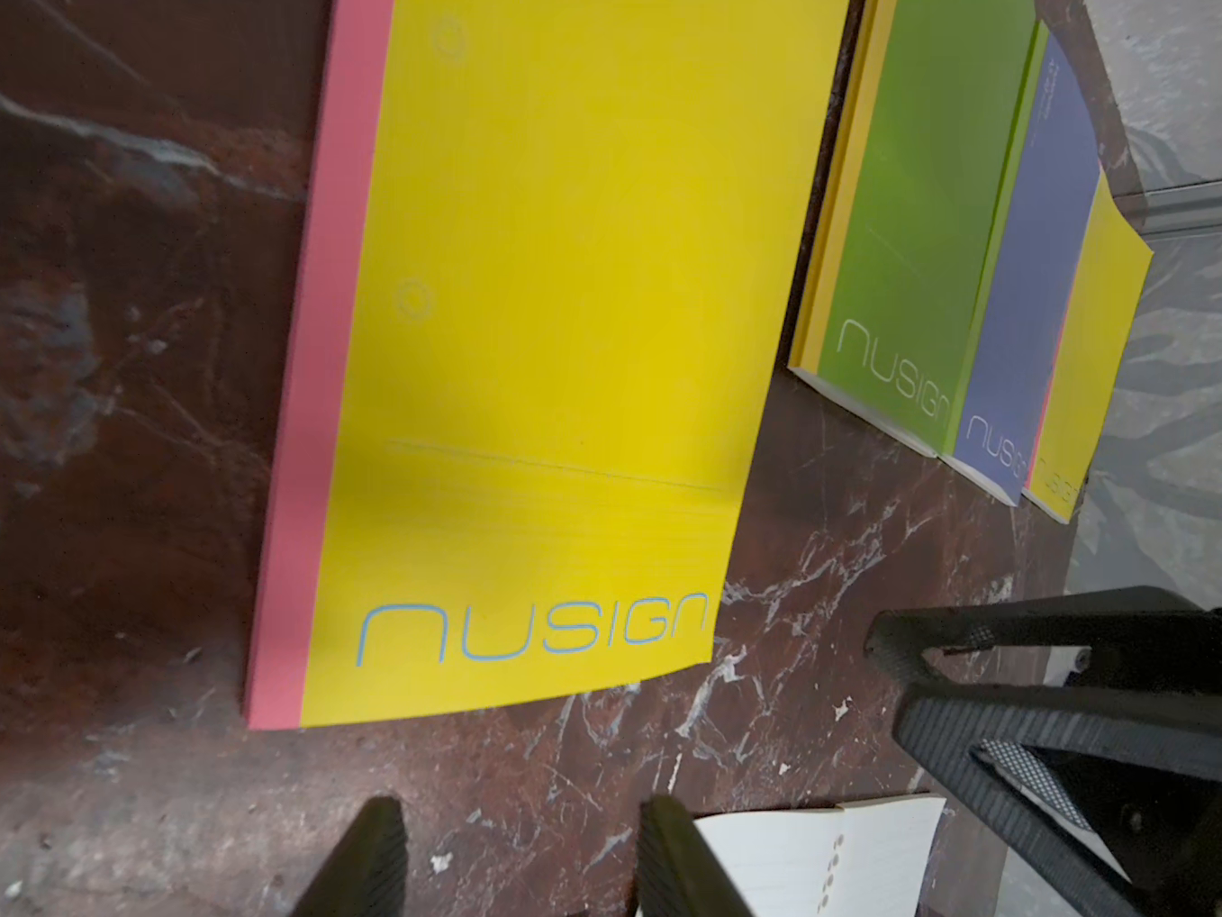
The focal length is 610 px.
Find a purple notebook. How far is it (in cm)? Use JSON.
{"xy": [1058, 161], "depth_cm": 33.9}
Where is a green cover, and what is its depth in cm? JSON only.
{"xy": [896, 341], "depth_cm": 24.7}
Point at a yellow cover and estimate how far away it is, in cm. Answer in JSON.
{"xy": [1112, 255], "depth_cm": 43.5}
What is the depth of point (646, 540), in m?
0.177
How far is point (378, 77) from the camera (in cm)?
11.5
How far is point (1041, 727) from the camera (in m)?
0.133
